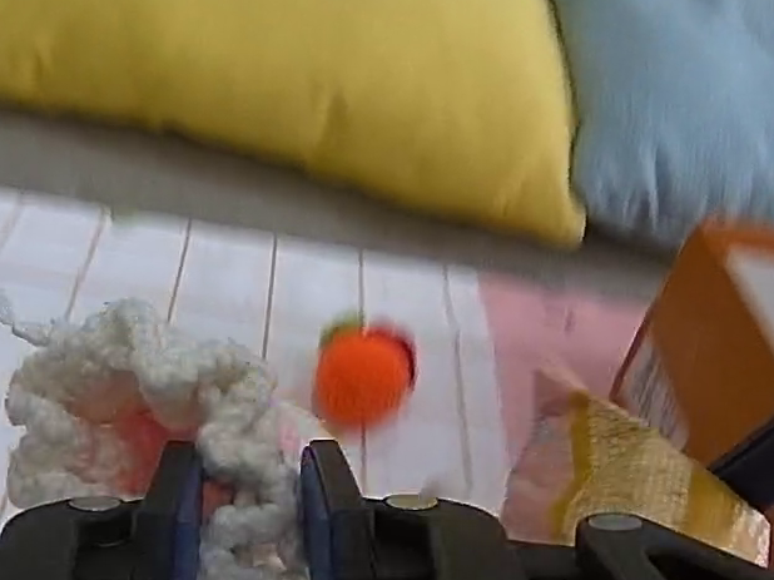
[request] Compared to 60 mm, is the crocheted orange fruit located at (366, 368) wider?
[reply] no
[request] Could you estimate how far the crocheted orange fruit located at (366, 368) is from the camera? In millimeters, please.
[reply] Roughly 404 mm from the viewpoint.
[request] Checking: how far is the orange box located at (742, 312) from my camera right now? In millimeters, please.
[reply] Maybe 341 mm.
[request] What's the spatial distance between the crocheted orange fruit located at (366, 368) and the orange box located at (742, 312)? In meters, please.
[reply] ~0.163 m
